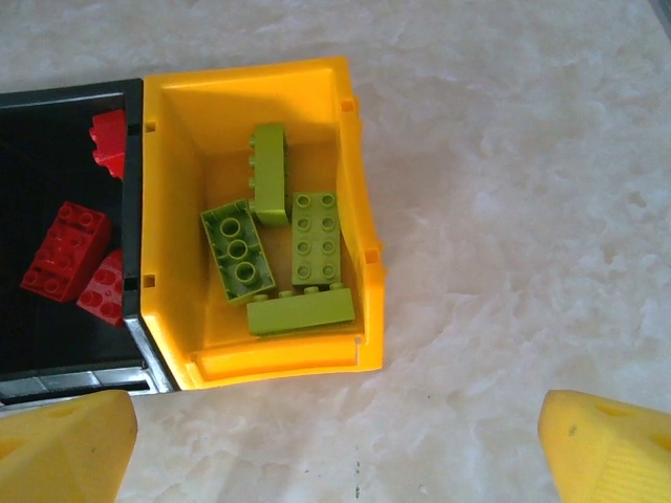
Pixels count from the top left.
Is the yellow bin @ column 201, row 114 small enough across to fit a 2 in opening? True or false?
Answer: False.
How long is the yellow bin @ column 201, row 114, as best you can tell, in inches? No need to be exact. Use a full sentence.
Answer: The estimated length of the yellow bin @ column 201, row 114 is 7 in.
how far away is the lime green lego @ column 241, row 261 from the camera in this shot
Measure in inches. No need to be exact. Use a full sentence.
Answer: The lime green lego @ column 241, row 261 sits 11 in from the camera.
